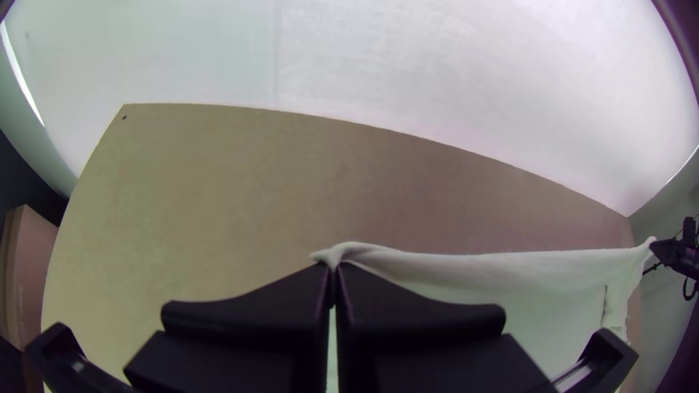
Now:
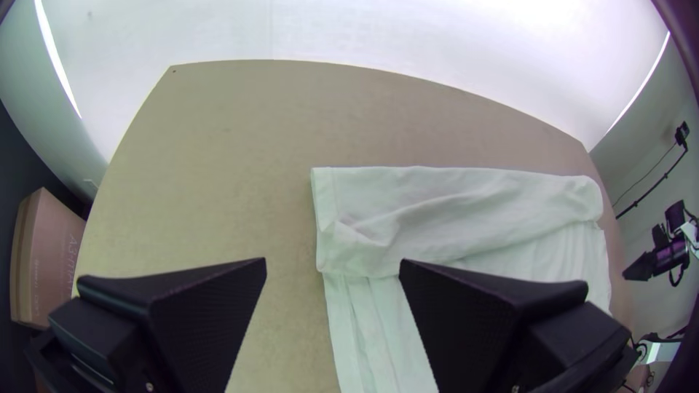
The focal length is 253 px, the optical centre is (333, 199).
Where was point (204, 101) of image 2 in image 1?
[146, 201]
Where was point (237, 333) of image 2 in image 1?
on the gripper
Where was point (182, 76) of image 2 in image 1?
[130, 130]
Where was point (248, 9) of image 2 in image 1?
[223, 19]
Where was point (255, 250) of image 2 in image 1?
out of view
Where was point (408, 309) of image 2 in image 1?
out of view
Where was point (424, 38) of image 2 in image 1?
[516, 100]
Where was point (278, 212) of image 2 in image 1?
out of view
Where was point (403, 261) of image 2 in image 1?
on the gripper
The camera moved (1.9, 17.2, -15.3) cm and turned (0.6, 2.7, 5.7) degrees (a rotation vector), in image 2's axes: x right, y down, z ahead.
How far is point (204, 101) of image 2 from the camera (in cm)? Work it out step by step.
In image 1: (146, 201)
Lens distortion: too large to triangulate
Estimated depth: about 33.0 cm
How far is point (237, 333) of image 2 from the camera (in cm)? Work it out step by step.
In image 1: it moves with the camera, so can't triangulate
Estimated depth: about 7.8 cm
